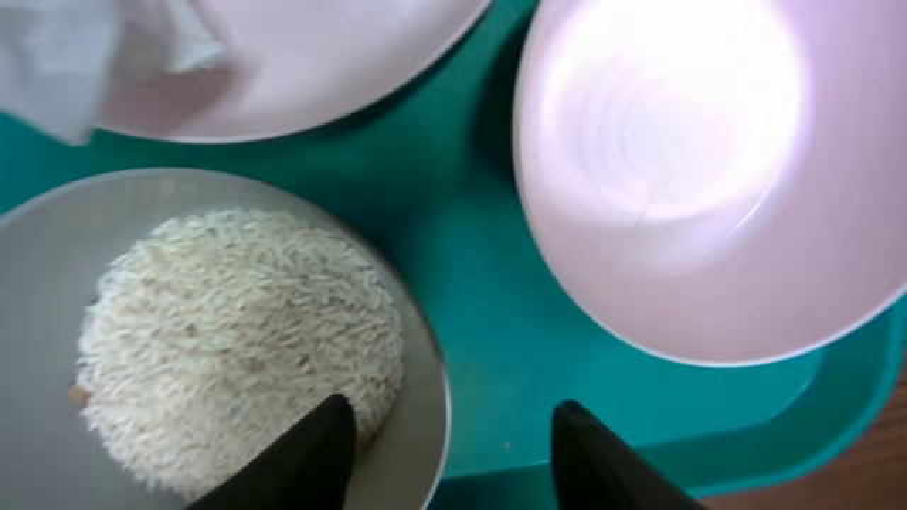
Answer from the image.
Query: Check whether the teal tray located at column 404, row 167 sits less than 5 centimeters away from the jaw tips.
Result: No.
